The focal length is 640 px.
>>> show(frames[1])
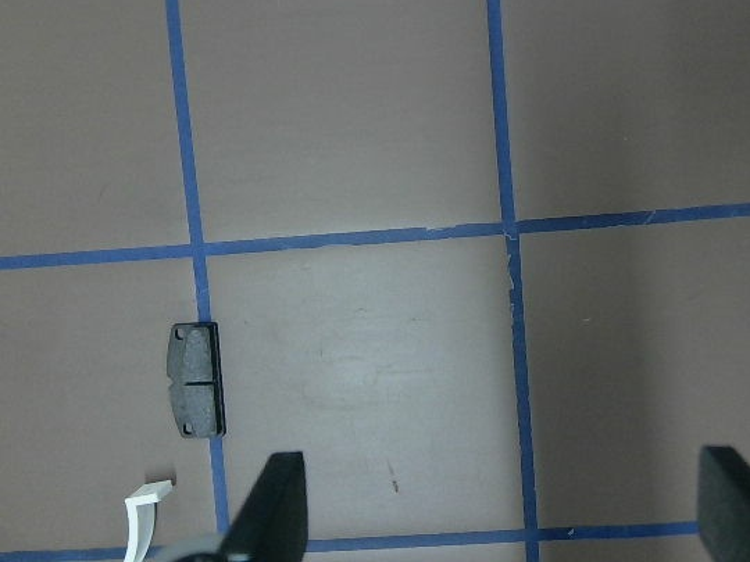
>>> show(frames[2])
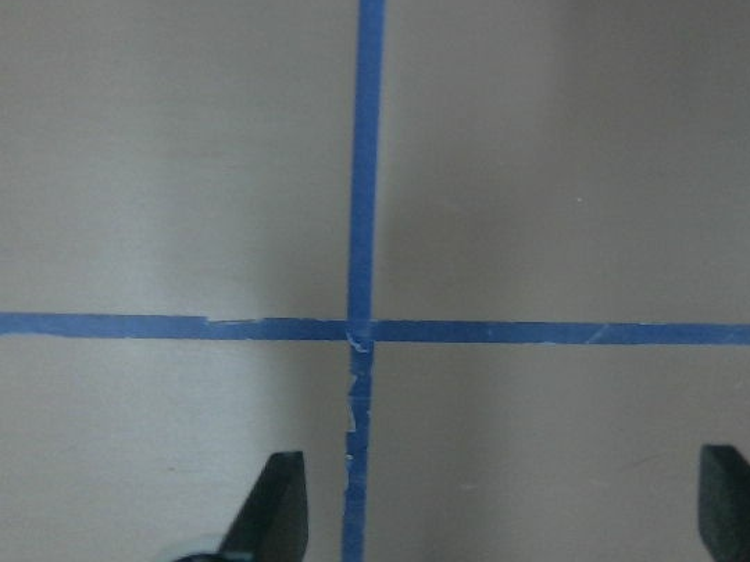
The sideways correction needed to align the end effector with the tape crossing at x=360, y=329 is 0.05 meters left.
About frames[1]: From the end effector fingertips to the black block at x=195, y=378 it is 0.39 meters.
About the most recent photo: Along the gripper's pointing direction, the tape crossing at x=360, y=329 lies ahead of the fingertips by 0.11 meters.
